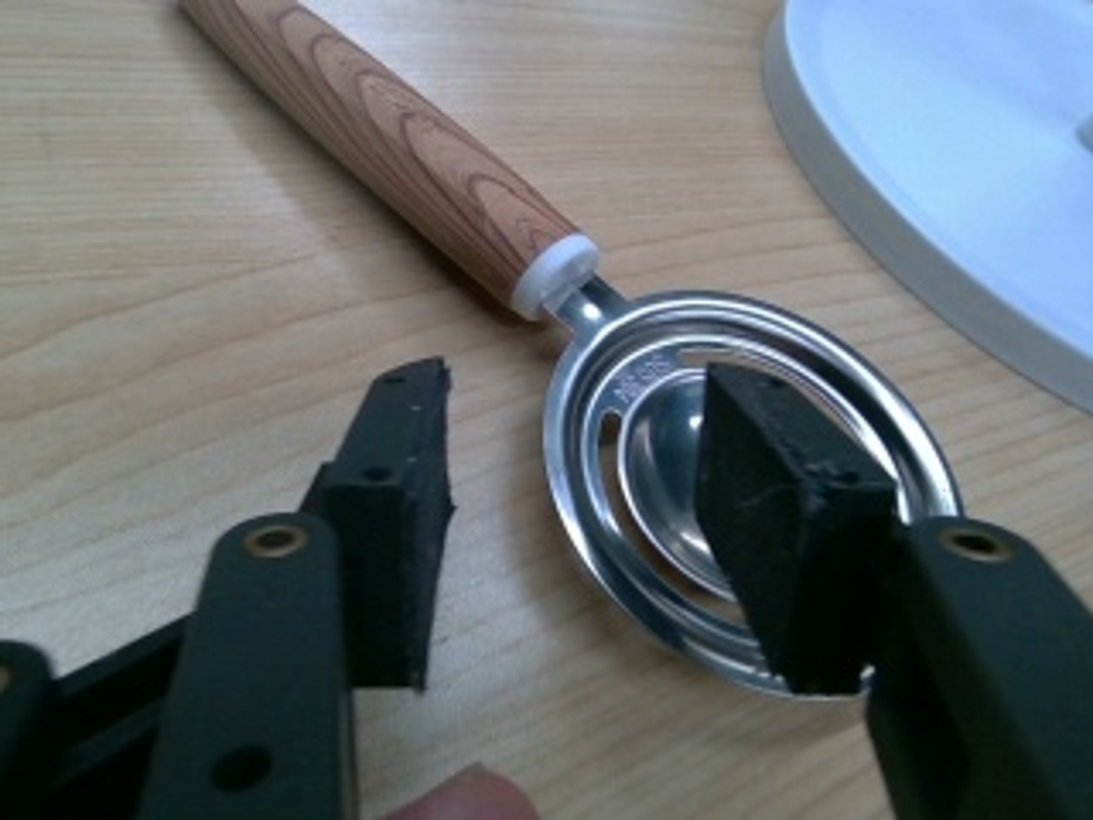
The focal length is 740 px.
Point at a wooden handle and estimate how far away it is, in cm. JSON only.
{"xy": [387, 145], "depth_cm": 13.7}
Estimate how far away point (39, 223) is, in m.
0.130
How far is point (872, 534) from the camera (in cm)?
7.3
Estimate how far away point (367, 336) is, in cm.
13.3
